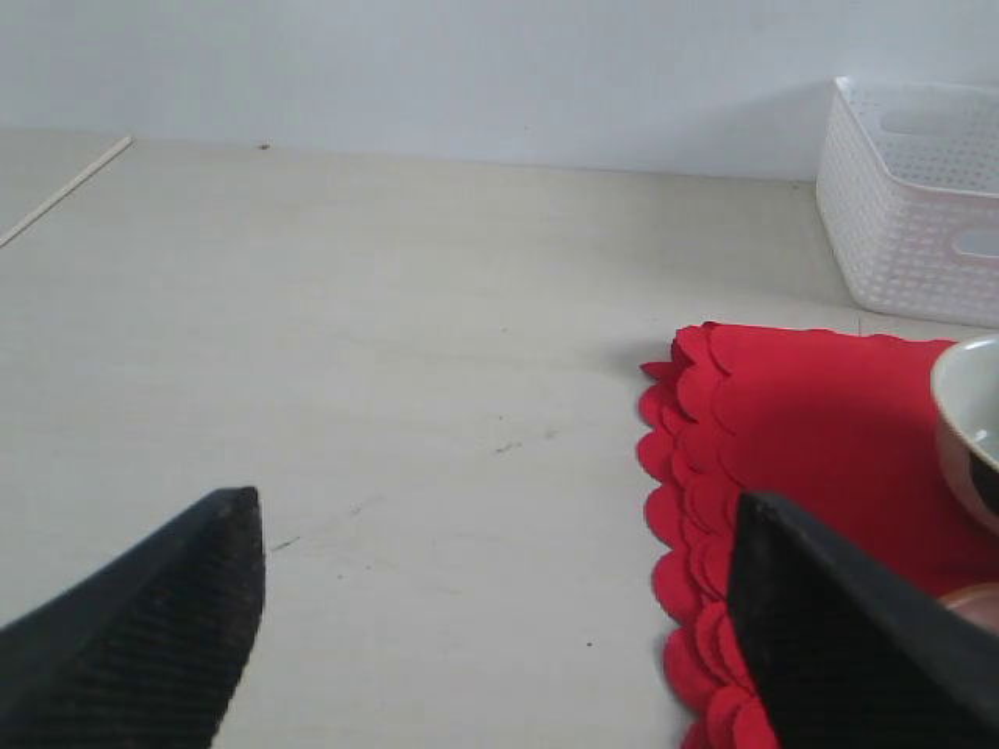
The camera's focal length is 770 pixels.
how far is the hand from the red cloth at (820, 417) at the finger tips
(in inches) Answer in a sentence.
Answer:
The red cloth at (820, 417) lies roughly 10.7 in from the fingertips.
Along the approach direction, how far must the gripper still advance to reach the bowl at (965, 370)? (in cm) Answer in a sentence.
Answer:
The along-axis distance from the fingertips to the bowl at (965, 370) works out to 20.0 cm.
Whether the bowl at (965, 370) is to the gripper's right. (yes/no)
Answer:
yes
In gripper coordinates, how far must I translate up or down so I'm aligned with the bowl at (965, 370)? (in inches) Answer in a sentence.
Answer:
The up/down move of the end effector in its own frame that lines it up with the bowl at (965, 370) is 2.1 in down.
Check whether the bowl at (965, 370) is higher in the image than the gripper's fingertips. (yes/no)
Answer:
Yes.
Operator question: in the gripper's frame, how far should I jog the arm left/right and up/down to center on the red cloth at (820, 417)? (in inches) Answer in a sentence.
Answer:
To line the gripper up with the red cloth at (820, 417) in its own frame, it should move 5.7 in to the right and 3.3 in down.
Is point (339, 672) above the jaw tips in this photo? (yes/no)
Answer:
No.
